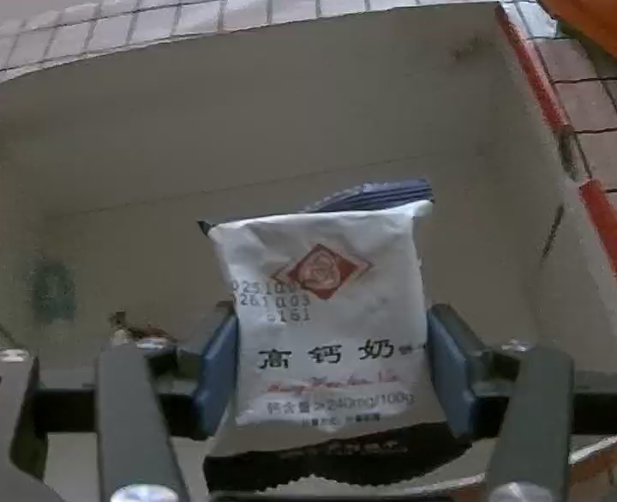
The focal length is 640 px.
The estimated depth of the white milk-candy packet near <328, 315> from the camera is 13.8 cm.
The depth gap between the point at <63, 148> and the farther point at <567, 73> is 6.4 cm.
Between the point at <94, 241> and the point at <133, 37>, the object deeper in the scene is the point at <133, 37>.
